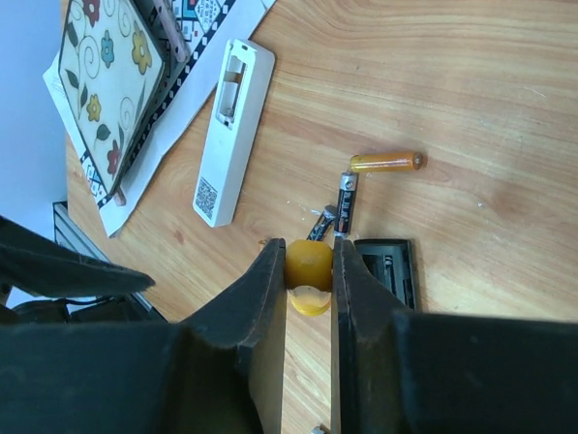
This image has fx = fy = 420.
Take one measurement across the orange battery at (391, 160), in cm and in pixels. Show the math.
Actual size ≈ 4.4 cm
Edges: (350, 162), (423, 160)
Apparent size = sqrt((423 - 350)^2 + (162 - 160)^2) = 73 px
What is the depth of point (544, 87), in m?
0.18
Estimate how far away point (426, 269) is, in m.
0.24
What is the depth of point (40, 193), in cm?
69.2
